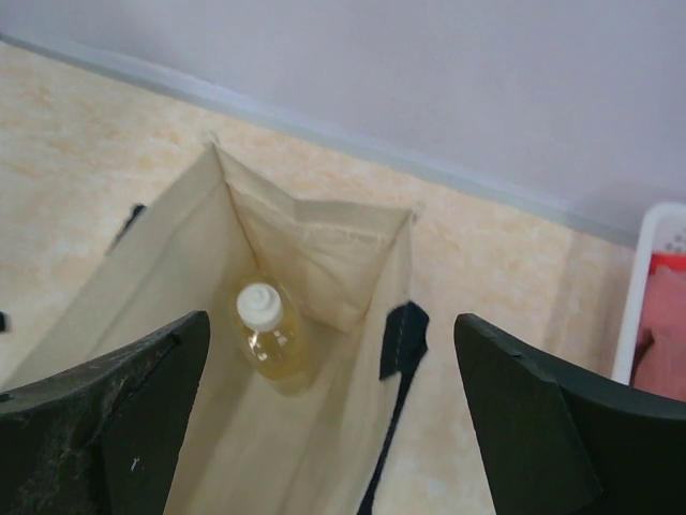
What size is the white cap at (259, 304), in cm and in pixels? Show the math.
Real size ≈ 3.3 cm
Edges: (259, 283), (259, 330)
Size in pixels = 330 − 283 = 47 px
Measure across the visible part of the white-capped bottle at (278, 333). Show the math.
Real size ≈ 4.7 cm
Edges: (240, 344), (301, 328)
Size in pixels = √((301 − 240)² + (344 − 328)²) = 63 px
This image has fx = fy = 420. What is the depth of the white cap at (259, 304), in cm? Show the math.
Distance from the camera = focal length × real size ÷ size in pixels = 420 × 3.3 ÷ 47 = 29.5 cm
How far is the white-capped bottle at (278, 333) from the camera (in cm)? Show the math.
Distance from the camera = focal length × real size ÷ size in pixels = 420 × 4.7 ÷ 63 = 31.3 cm
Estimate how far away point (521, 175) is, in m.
0.547
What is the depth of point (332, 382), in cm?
44.4
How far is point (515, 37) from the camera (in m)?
0.400
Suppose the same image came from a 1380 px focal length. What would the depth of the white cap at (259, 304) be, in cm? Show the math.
Distance from the camera = focal length × real size ÷ size in pixels = 1380 × 3.3 ÷ 47 = 96.9 cm
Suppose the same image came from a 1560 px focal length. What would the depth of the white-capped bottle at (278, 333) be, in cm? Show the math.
Distance from the camera = focal length × real size ÷ size in pixels = 1560 × 4.7 ÷ 63 = 116.4 cm
